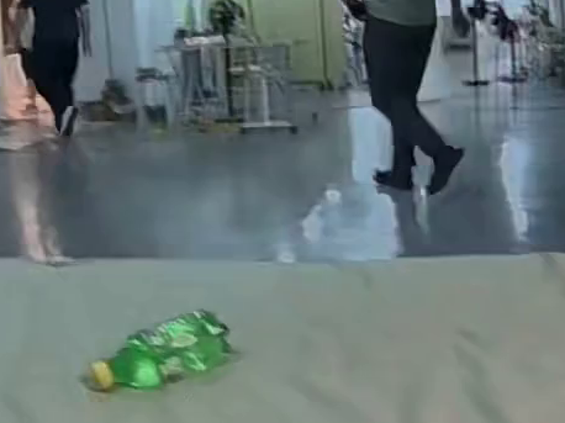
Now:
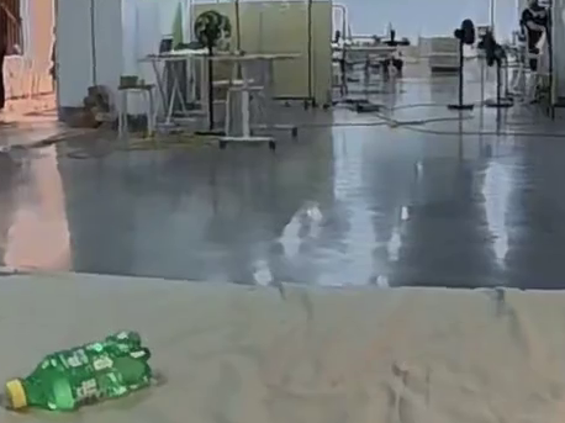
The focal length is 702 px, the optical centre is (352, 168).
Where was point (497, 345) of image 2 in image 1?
[552, 305]
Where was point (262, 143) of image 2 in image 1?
[282, 128]
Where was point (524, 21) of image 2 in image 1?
out of view
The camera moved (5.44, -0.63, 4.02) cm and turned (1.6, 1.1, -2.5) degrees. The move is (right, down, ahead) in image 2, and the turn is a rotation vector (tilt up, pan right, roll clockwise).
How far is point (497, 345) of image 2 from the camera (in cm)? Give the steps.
In image 1: (552, 305)
Lens distortion: too large to triangulate
Estimated depth ≈ 81.4 cm
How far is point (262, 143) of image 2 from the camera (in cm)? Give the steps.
In image 1: (282, 128)
Lens distortion: small
With the camera's turn undone = (282, 128) rotated by (-1.6, -1.1, 2.5) degrees = (270, 144)
Shift in x = 270 - 262 = 8 px, too small to triangulate
Estimated depth ≈ 560.9 cm
